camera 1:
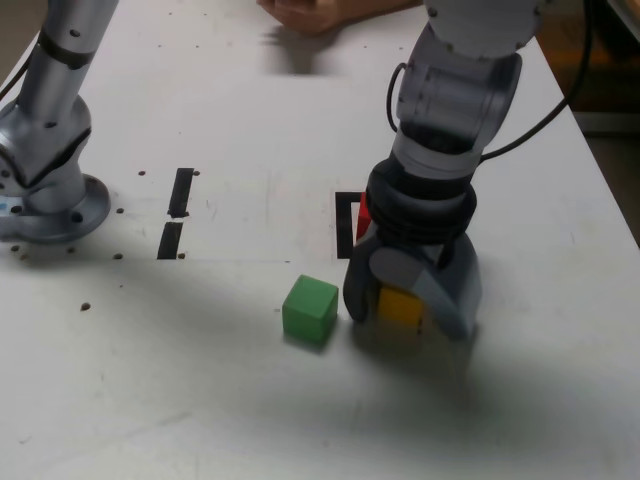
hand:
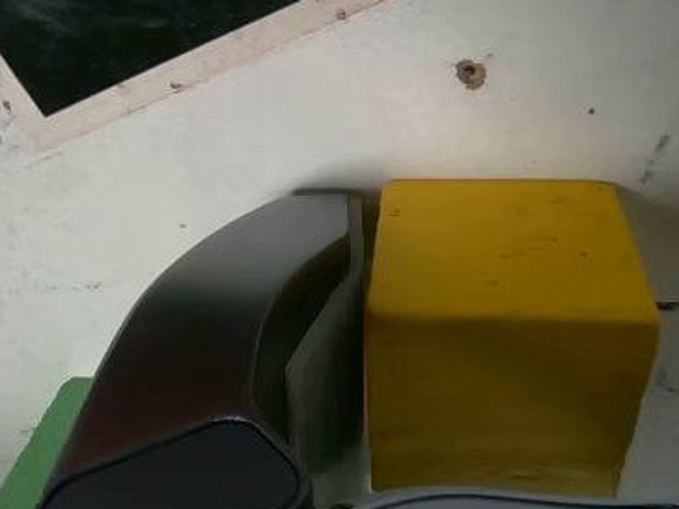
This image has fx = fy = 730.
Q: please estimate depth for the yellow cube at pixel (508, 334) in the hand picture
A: 0.098 m
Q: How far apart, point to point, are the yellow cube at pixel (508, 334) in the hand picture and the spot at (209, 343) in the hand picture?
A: 0.040 m
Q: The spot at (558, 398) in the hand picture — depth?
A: 0.101 m
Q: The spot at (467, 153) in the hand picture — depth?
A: 0.128 m
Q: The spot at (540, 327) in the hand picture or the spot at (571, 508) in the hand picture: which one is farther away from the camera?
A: the spot at (540, 327) in the hand picture
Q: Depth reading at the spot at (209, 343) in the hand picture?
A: 0.086 m
